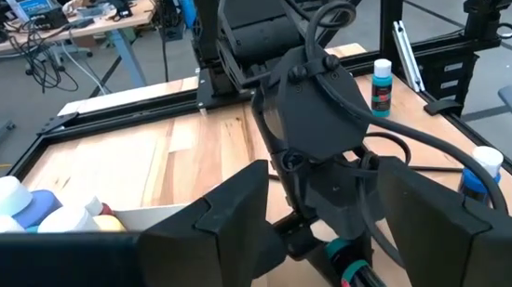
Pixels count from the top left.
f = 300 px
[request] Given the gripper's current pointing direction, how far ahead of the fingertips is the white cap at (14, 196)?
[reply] 11 cm along the approach axis.
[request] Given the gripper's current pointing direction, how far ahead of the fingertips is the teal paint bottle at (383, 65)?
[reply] 39 cm along the approach axis.
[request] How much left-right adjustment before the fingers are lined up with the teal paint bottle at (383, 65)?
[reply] About 13 cm to the right.
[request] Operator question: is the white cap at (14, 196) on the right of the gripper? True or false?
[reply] false
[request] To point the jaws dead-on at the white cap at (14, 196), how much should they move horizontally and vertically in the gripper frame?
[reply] Shift 23 cm to the left and 8 cm down.
